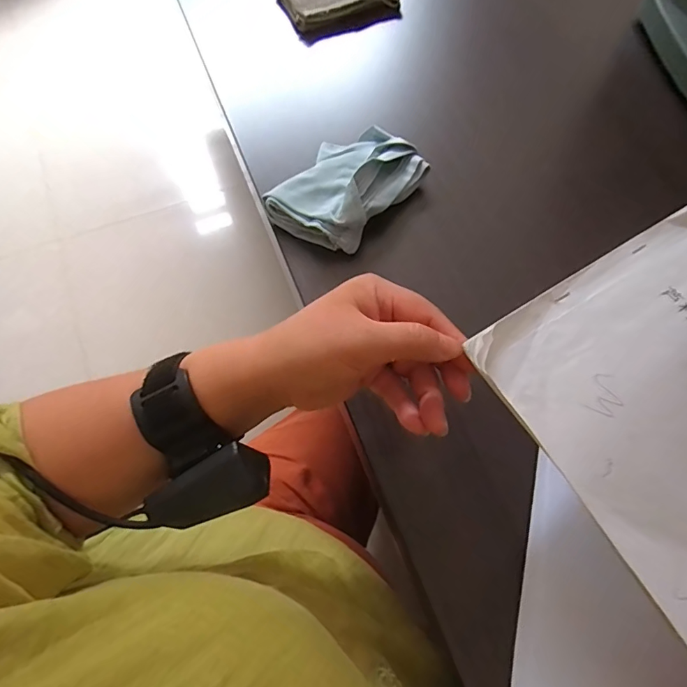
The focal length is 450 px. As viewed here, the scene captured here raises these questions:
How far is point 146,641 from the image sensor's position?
18.4 centimetres

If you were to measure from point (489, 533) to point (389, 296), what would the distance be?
0.607 ft

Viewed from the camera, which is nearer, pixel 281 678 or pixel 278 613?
pixel 281 678

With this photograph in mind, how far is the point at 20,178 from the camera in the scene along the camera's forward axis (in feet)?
4.48

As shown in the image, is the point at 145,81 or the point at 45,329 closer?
the point at 45,329

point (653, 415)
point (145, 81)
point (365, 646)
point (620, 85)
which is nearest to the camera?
point (653, 415)

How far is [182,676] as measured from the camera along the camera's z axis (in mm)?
177

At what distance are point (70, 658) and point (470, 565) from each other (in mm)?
240

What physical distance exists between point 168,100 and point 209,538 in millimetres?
2117

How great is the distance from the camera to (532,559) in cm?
30.3

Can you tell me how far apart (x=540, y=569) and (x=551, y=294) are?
0.591 ft

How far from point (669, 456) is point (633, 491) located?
1.31 inches

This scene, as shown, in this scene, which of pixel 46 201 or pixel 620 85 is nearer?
pixel 620 85

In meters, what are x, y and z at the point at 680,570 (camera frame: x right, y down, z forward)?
(0.170, 0.114, 0.229)

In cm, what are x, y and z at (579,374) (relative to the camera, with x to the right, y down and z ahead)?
(13.3, 1.8, 25.6)

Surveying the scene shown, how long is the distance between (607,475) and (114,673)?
0.24 m

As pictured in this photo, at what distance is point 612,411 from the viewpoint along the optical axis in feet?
0.81

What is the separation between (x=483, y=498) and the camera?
0.33 m

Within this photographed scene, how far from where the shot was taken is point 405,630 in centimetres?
33.6

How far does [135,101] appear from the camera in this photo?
1865 mm

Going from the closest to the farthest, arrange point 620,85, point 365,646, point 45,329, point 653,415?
point 653,415 → point 365,646 → point 620,85 → point 45,329

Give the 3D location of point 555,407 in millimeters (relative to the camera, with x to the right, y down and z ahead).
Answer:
(115, 35, 246)

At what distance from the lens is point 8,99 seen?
55.90 inches
